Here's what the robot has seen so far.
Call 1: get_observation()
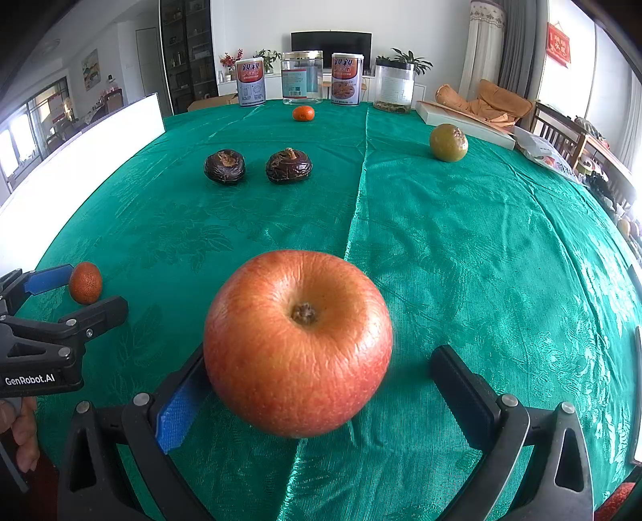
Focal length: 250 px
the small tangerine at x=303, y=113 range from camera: 32 cm
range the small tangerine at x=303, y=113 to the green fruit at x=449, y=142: 22 cm
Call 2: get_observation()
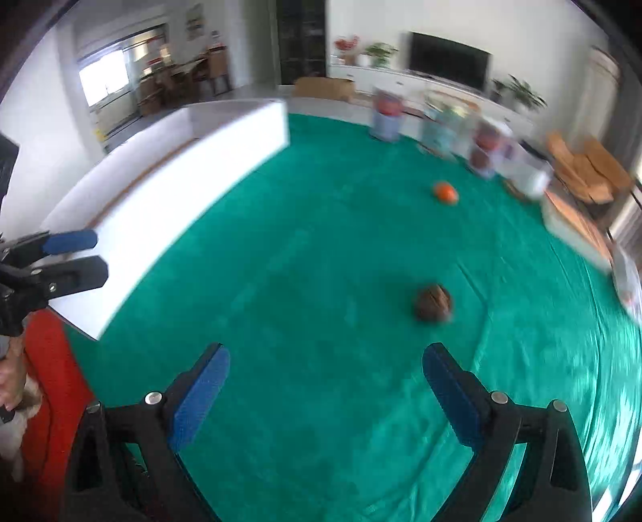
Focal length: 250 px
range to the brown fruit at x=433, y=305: 20 cm
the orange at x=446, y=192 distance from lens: 31 cm
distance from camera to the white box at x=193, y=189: 29 cm
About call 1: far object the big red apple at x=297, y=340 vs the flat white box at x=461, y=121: The flat white box
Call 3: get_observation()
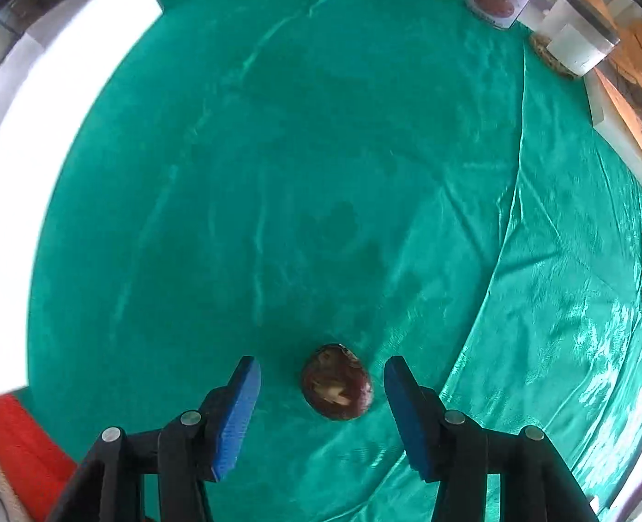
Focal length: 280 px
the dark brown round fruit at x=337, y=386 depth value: 16 cm
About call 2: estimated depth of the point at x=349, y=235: 28 cm
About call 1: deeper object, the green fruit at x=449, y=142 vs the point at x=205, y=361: The green fruit at x=449, y=142
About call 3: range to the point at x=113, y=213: 20 cm
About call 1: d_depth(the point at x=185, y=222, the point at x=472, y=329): 6 cm
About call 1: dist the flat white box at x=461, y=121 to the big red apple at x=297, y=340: 50 cm
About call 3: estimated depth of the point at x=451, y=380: 19 cm
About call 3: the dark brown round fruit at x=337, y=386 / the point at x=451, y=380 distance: 10 cm
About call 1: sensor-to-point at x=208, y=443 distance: 8 cm
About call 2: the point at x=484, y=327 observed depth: 21 cm
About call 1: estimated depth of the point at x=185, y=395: 7 cm
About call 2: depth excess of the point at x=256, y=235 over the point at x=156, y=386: 11 cm
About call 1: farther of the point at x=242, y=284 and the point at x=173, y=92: The point at x=173, y=92
